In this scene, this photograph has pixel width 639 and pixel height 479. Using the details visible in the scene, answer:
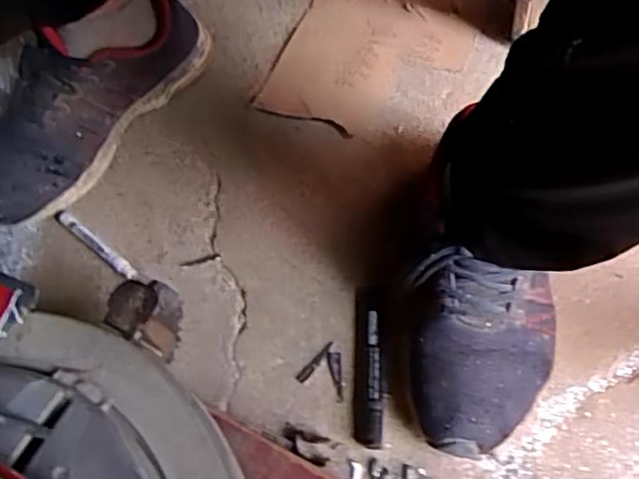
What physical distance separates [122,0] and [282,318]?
32.1 centimetres

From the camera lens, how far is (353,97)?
26.08 inches

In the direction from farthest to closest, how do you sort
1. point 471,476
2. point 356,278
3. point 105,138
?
point 105,138
point 356,278
point 471,476

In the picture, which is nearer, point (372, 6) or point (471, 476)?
point (471, 476)

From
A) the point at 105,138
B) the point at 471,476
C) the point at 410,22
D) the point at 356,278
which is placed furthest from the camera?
the point at 410,22

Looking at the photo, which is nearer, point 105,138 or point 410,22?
point 105,138

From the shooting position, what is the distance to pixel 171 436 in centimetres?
41.8

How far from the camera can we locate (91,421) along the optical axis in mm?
409

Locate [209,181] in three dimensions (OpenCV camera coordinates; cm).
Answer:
(-10.5, -5.6, 62.6)

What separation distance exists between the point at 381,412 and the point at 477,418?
0.07 metres

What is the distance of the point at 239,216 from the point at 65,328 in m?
0.20

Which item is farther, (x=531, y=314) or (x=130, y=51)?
(x=130, y=51)

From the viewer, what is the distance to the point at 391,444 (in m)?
0.49

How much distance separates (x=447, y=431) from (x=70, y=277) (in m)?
0.35

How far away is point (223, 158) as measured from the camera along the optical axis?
63.7 centimetres

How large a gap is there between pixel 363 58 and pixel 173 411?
421 mm

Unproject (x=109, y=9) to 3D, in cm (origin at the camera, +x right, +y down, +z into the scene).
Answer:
(-18.8, -20.6, 58.6)

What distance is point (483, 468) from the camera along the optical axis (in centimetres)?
48.4

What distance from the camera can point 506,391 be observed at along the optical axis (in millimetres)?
471

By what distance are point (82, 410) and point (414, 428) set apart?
0.784 ft

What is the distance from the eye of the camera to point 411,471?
18.98 inches

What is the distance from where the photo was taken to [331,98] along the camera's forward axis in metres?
0.66

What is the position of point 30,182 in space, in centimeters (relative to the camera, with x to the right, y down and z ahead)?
(-25.8, -5.1, 58.4)
